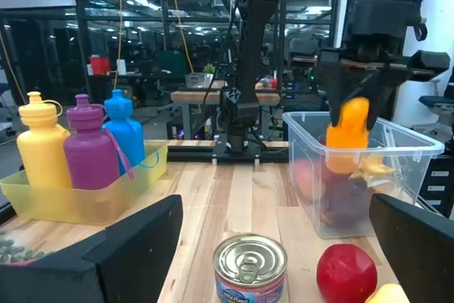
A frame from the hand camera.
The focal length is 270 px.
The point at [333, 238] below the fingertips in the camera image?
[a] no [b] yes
b
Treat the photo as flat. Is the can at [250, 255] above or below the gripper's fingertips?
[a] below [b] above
a
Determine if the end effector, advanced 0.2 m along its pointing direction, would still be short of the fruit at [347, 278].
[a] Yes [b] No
b
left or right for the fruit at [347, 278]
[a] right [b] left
a
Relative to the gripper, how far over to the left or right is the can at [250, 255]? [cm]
1.8 cm to the left
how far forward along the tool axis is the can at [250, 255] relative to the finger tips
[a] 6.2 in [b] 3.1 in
a
